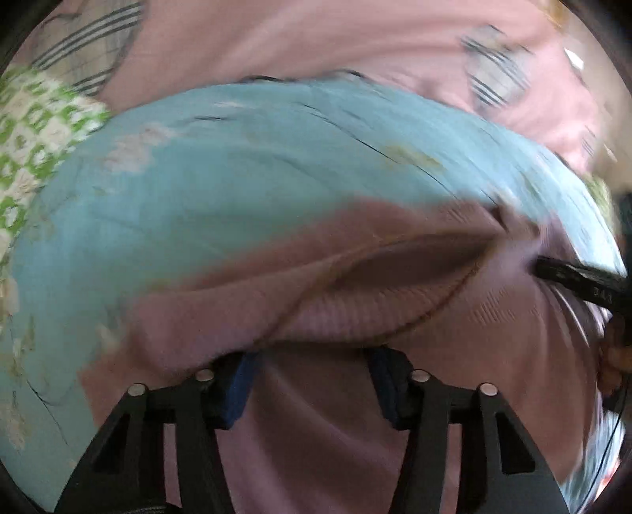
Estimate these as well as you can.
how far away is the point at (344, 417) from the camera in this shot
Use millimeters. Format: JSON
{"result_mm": 101}
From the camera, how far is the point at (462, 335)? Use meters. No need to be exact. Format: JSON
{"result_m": 0.12}
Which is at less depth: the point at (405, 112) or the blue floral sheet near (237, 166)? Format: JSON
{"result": "blue floral sheet near (237, 166)"}
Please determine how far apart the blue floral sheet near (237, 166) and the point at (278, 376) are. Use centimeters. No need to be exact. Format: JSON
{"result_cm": 15}
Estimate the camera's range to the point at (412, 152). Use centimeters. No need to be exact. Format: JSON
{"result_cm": 20}
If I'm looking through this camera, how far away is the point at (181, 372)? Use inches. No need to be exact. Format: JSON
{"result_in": 3}
